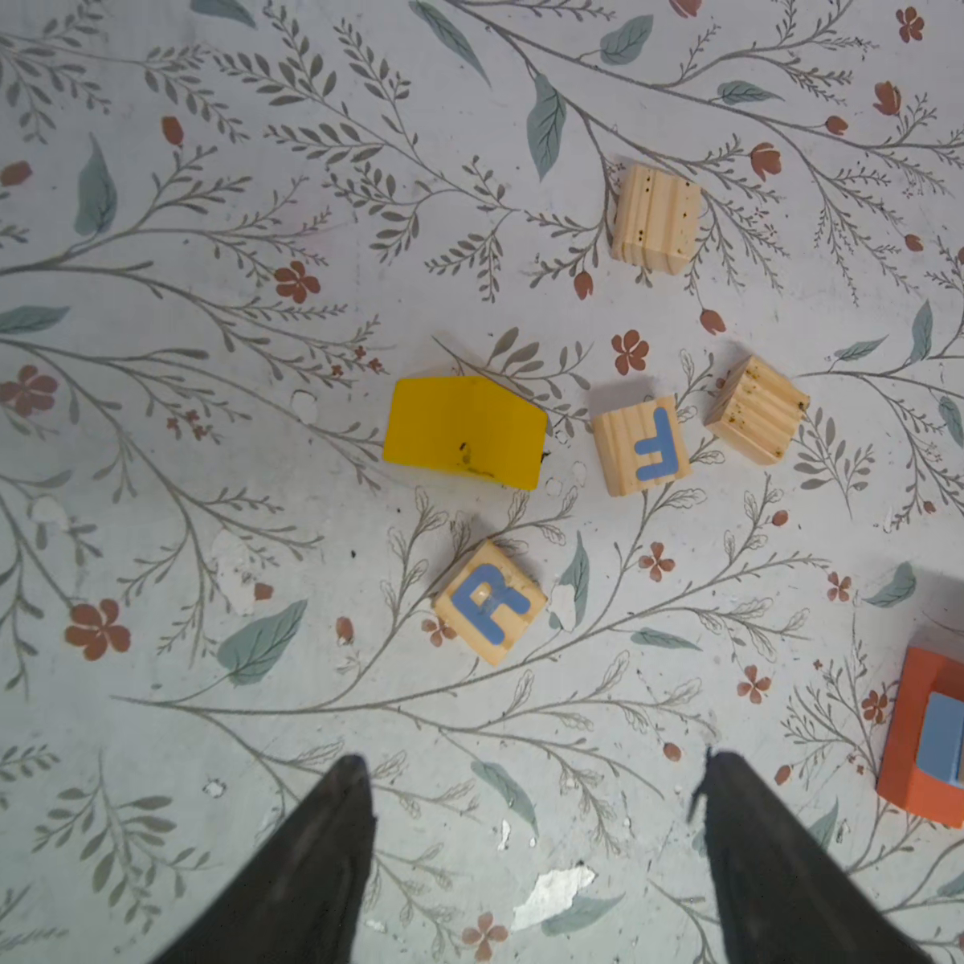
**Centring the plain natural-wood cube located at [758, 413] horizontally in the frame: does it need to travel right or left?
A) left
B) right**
A

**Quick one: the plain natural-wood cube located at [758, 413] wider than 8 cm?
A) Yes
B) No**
B

